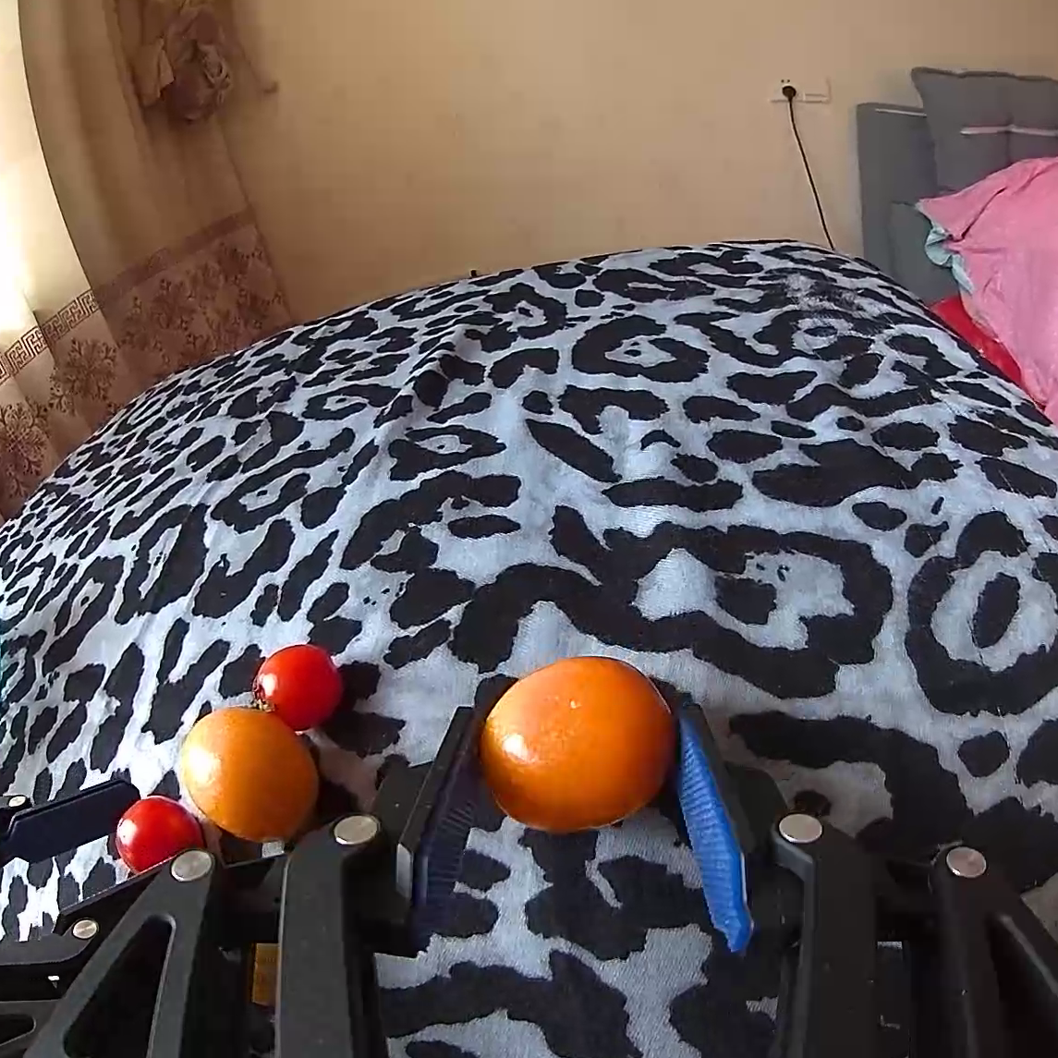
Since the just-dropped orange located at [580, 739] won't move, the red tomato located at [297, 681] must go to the right in the image to meet it.
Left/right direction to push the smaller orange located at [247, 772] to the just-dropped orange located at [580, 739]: right.
